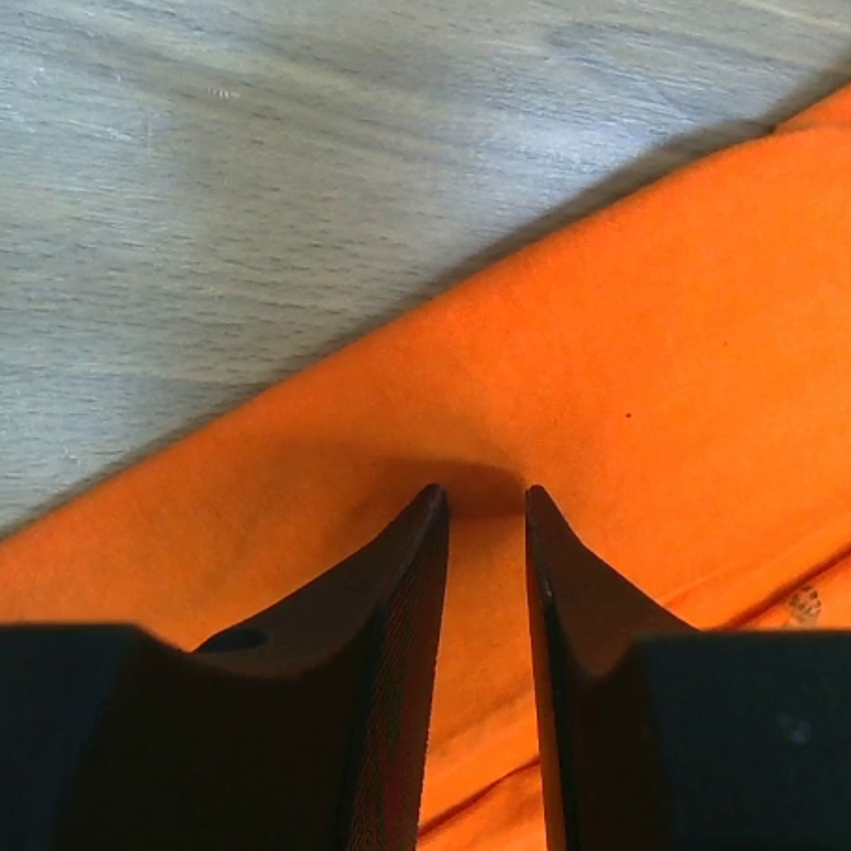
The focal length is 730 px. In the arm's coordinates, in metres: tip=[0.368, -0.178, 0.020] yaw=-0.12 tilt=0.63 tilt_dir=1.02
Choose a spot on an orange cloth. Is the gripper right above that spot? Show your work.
Orange cloth: at (808, 363)
Spot straight below the gripper: (477, 498)
Offset right in the picture ≈ 0.076 m
Offset up in the picture ≈ 0.024 m
Picture right, in the arm's axes = (cos(yaw), sin(yaw)) = (cos(-0.12), sin(-0.12)) = (0.993, -0.120)
Picture up, in the arm's axes = (-sin(yaw), cos(yaw)) = (0.120, 0.993)
Move = offset right * picture right + offset up * picture up = 0.076 * (0.993, -0.120) + 0.024 * (0.120, 0.993) = (0.078, 0.015) m
Target = tip + move = (0.368, -0.178) + (0.078, 0.015) = (0.446, -0.163) m
Length of the move = sqrt(0.078^2 + 0.015^2) = 0.079 m
Lined up (within 0.02 m)? 0.079 >= 0.02, so no
